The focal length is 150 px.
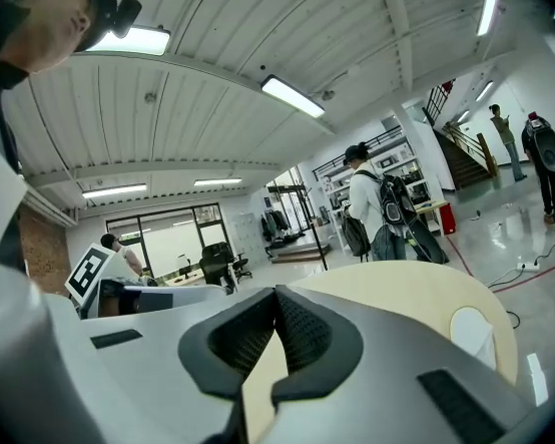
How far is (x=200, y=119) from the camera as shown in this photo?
183.8cm

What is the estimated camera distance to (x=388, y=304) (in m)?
0.429

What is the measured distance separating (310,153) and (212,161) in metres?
2.562

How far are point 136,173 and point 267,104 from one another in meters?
2.583

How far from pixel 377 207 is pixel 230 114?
2.355 meters

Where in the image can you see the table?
[409,288]

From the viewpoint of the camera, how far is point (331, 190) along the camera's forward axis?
3.369 meters

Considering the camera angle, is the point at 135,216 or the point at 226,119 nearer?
the point at 226,119

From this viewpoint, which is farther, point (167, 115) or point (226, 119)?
point (226, 119)

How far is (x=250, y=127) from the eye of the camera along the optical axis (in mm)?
2484

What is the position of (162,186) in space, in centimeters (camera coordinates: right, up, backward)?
(-289.6, 84.7, -322.6)

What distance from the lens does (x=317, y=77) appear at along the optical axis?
1694 mm

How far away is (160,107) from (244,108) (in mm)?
1212

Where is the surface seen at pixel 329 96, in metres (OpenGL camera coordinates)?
(0.751, 1.770, -1.710)

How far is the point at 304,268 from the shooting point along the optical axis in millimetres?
3486

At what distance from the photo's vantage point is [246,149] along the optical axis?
3.209 m

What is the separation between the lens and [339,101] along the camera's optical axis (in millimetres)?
2356
